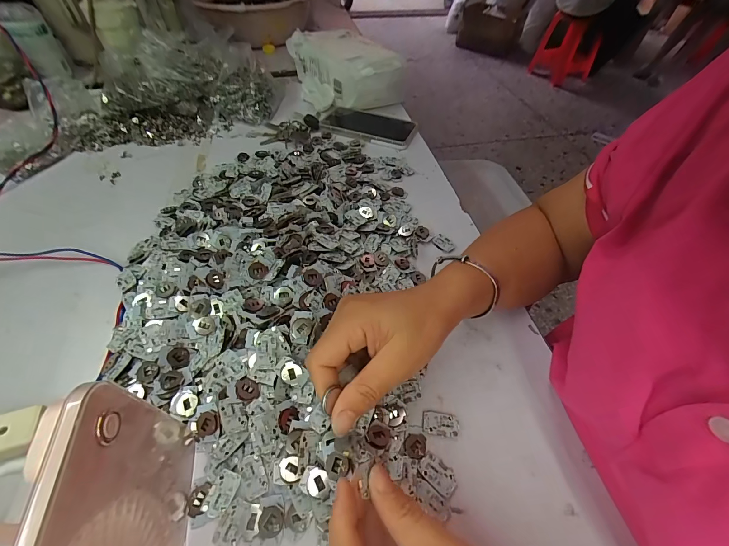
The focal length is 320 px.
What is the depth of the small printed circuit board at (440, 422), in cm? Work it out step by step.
Endpoints: (421, 421), (459, 427)
Real size ≈ 3.2 cm
Size in pixels = √((459 - 421)² + (427 - 421)²) = 38 px
Depth = focal length × real size / size in pixels = 320 × 3.2 / 38 = 26.9 cm
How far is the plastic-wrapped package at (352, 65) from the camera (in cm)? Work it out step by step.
Endpoints: (296, 70), (404, 70)
Real size ≈ 21.6 cm
Size in pixels = 404 - 296 = 108 px
Depth = focal length × real size / size in pixels = 320 × 21.6 / 108 = 64.0 cm
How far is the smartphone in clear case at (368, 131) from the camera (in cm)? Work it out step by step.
Endpoints: (324, 117), (414, 136)
Real size ≈ 16.5 cm
Size in pixels = √((414 - 324)² + (136 - 117)²) = 92 px
Depth = focal length × real size / size in pixels = 320 × 16.5 / 92 = 57.4 cm
